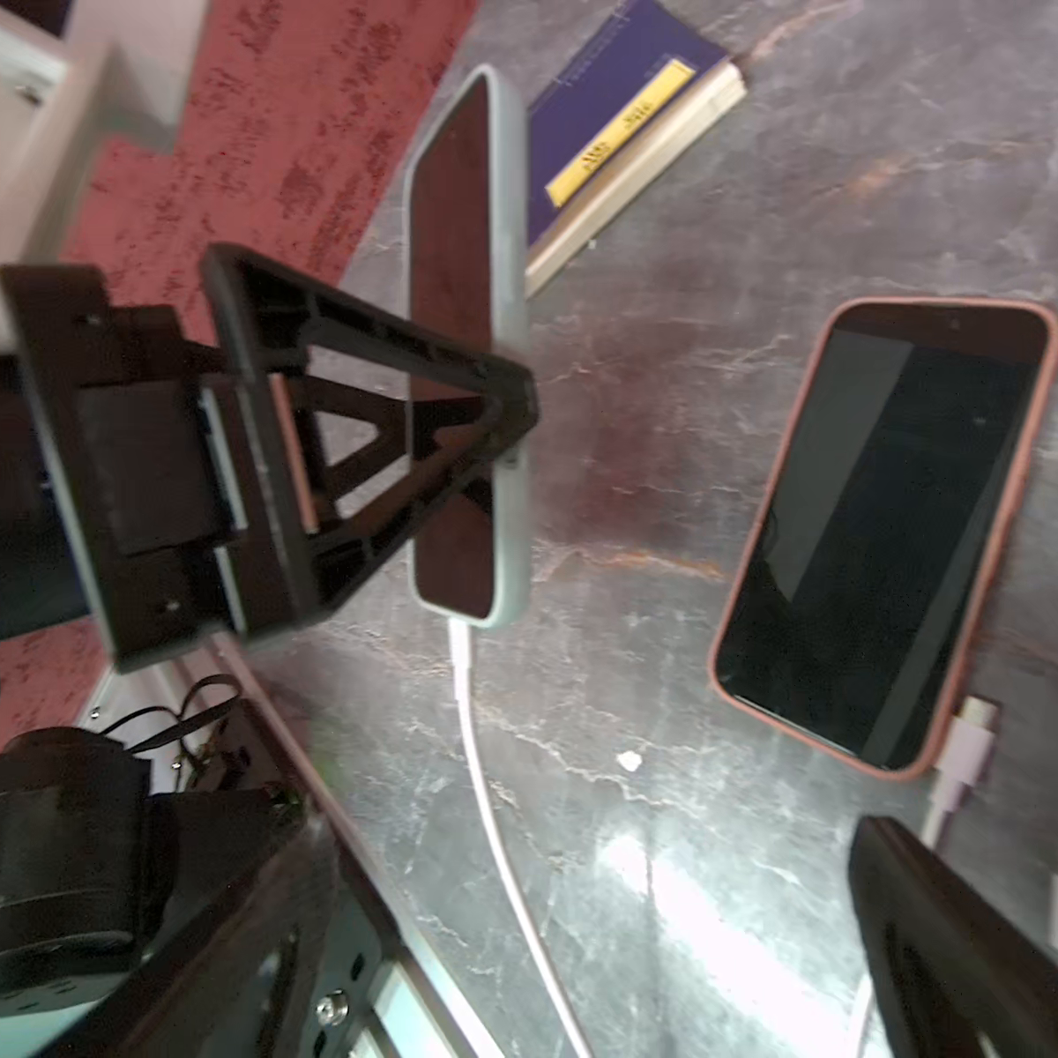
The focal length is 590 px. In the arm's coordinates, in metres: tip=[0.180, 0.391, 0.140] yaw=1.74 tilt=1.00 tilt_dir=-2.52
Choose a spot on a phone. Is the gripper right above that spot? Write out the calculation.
Phone: at (471, 230)
Where the gripper would land: (806, 823)
Offset right in the image ≈ -0.047 m
Offset up in the image ≈ 0.158 m
Image right, in the arm's axes = (cos(yaw), sin(yaw)) = (cos(1.74), sin(1.74)) = (-0.168, 0.986)
Image up, in the arm's axes = (-sin(yaw), cos(yaw)) = (-0.986, -0.168)
Move = offset right * image right + offset up * image up = -0.047 * (-0.168, 0.986) + 0.158 * (-0.986, -0.168) = (-0.148, -0.073) m
New position = tip + move = (0.180, 0.391) + (-0.148, -0.073) = (0.032, 0.318) m
Length of the move = sqrt((-0.148)^2 + (-0.073)^2) = 0.165 m
Lined up (within 0.02 m)? 0.165 >= 0.02, so no
